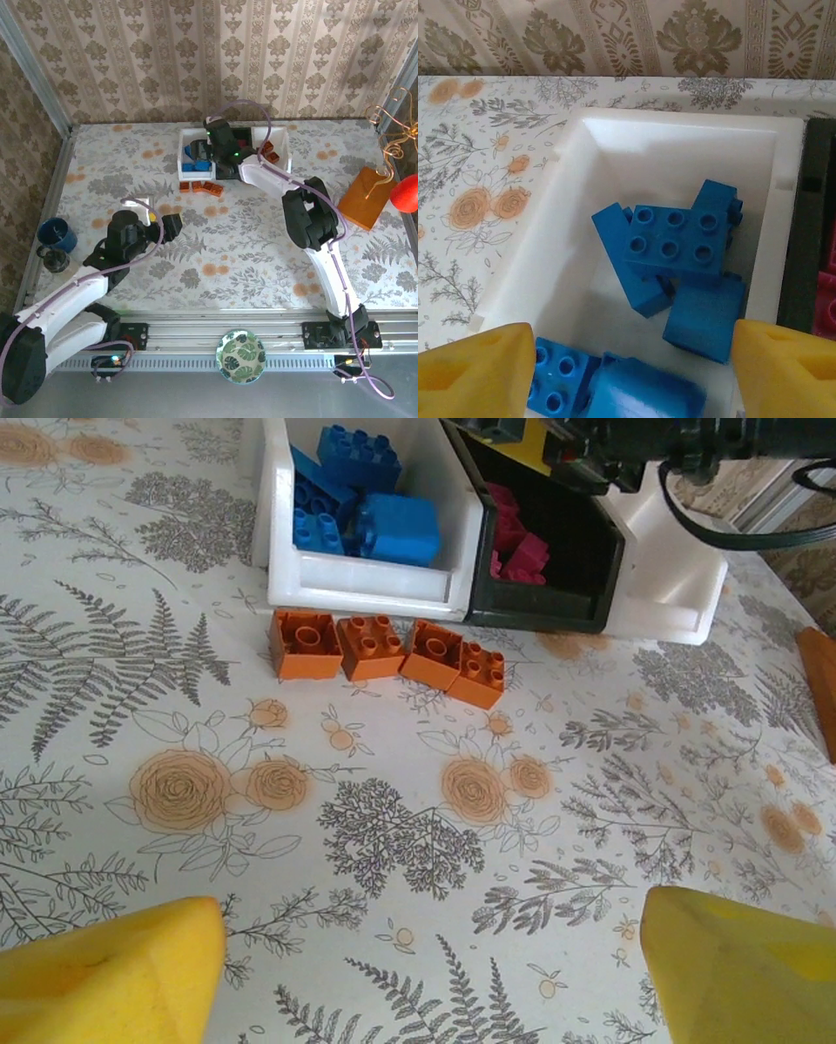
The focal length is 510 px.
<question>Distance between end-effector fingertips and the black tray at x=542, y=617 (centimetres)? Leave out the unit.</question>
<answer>28.9</answer>
